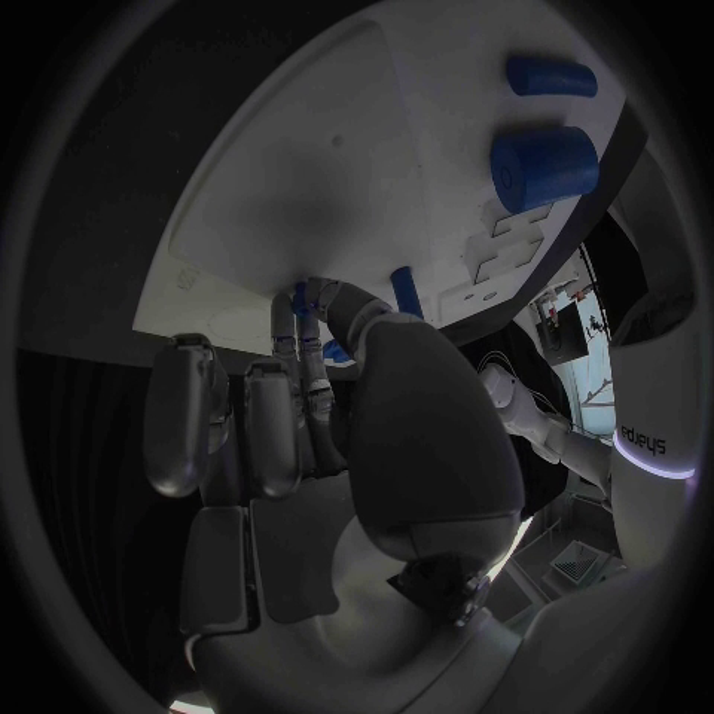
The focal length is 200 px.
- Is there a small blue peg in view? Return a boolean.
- true
